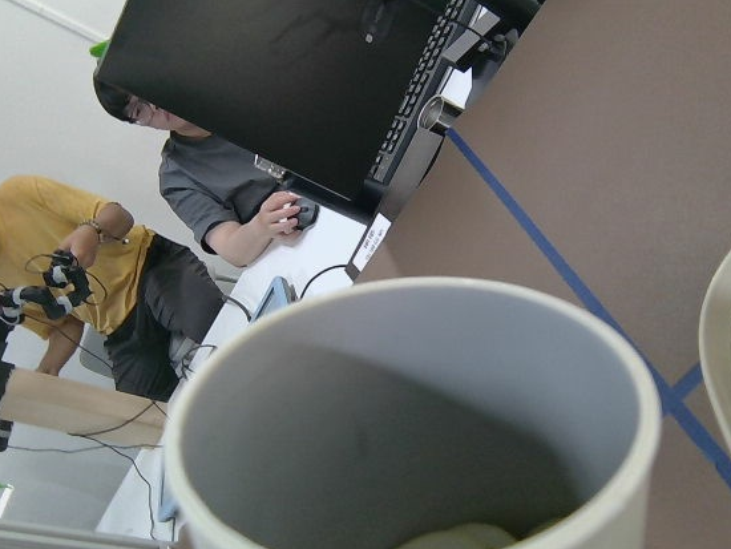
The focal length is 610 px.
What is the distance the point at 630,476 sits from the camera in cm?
8.1

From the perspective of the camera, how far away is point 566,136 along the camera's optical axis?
51.7 centimetres

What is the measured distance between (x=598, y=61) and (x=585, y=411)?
1.560 feet

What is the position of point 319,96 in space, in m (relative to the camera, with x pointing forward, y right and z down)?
(0.710, -0.053, -0.206)

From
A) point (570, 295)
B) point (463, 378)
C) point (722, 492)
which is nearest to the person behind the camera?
point (463, 378)

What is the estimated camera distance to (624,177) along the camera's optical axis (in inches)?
17.62

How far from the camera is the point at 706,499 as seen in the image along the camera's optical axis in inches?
12.75

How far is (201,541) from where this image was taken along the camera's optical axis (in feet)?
0.27

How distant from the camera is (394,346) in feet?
0.44

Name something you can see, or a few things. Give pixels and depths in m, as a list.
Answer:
- lemon (451, 548): 0.147 m
- monitor (299, 61): 0.689 m

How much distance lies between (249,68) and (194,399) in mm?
619

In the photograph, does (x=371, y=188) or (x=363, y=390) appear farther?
(x=371, y=188)

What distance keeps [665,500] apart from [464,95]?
2.214 ft

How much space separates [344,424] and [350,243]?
927 mm

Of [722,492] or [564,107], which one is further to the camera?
[564,107]

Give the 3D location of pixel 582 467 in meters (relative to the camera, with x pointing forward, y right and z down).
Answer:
(0.120, 0.043, 0.038)

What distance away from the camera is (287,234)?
1.31 m

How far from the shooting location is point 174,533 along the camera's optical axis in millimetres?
1319
